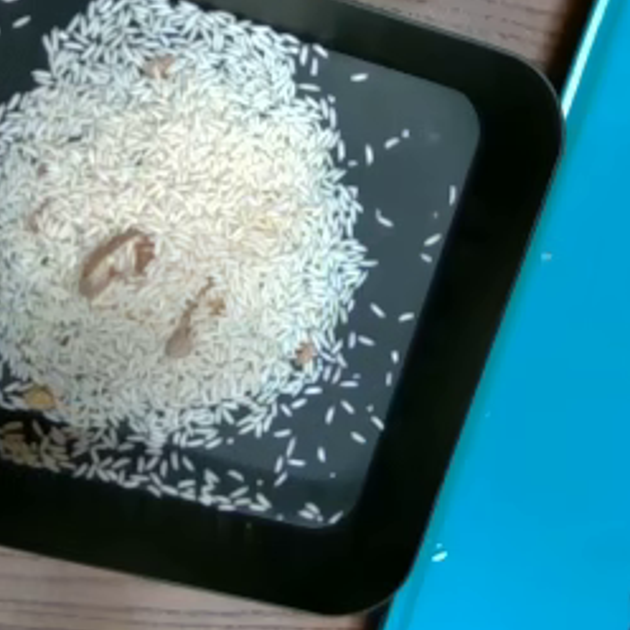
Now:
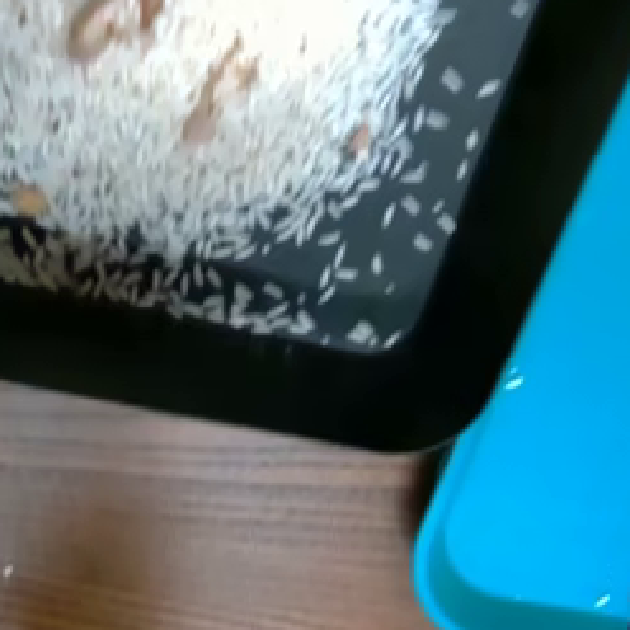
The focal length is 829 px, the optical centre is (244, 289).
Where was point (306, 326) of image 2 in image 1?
[263, 505]
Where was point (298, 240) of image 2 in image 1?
[257, 433]
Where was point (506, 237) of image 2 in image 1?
[423, 434]
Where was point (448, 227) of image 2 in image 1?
[379, 424]
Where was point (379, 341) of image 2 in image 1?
[325, 518]
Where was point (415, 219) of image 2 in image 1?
[352, 417]
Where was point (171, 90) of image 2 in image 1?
[157, 316]
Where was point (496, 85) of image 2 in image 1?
[412, 313]
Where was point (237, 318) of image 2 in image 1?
[206, 497]
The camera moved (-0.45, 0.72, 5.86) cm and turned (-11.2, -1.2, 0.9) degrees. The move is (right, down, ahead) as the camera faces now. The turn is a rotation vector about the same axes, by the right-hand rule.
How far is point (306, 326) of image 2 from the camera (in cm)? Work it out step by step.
In image 1: (263, 505)
Lens distortion: small
Without the rotation = (263, 505) rotated by (11.2, 1.2, -0.9) degrees = (282, 338)
Parallax in x = 282 − 306 = -24 px
Pixels from centre = 282 − 244 = 38 px
Depth = (focal length × move right − pixels from centre × move ahead) / parallax = (829 × (-0.45) − 38 × 5.86) / (-24) = (-373.05 − 222.68) / (-24) = -595.73 / (-24) = 24.8 cm
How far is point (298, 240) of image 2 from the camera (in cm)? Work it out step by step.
In image 1: (257, 433)
Lens distortion: small
Without the rotation = (257, 433) rotated by (11.2, 1.2, -0.9) degrees = (275, 269)
Parallax in y = 269 − 240 = 29 px
Pixels from centre = 269 − 289 = -20 px
Depth = (focal length × move down − pixels from centre × move ahead) / parallax = (829 × 0.72 − (-20) × 5.86) / 29 = (596.88 − (-117.2)) / 29 = 714.08 / 29 = 24.6 cm
